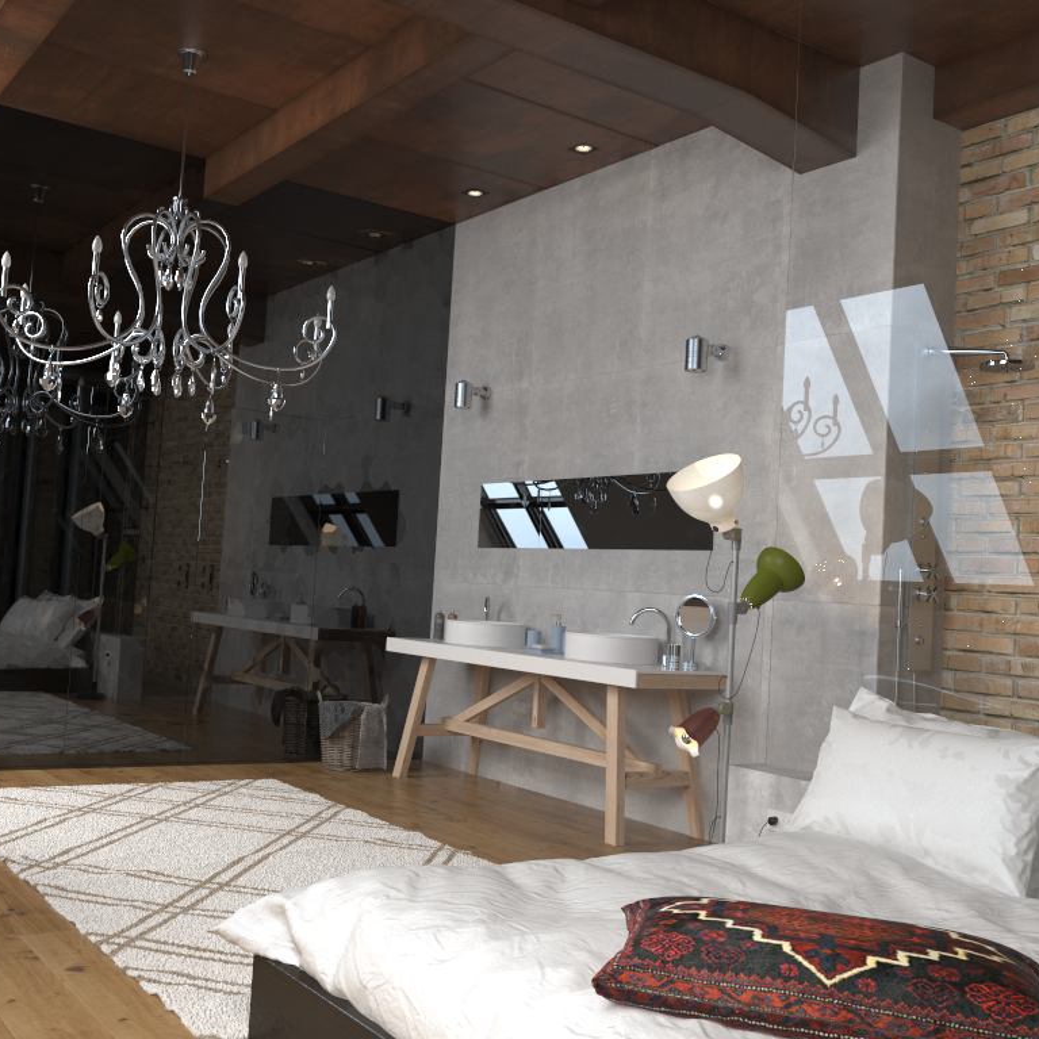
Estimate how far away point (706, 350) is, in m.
5.482
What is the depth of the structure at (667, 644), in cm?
562.6
